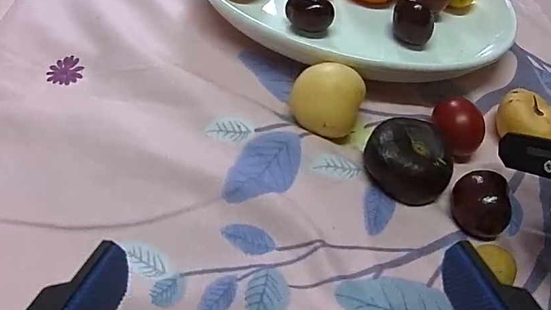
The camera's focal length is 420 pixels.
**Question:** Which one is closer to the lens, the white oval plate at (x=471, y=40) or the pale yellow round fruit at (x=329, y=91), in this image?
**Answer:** Should be the pale yellow round fruit.

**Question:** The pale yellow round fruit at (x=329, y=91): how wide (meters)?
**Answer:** Looks like 0.034m.

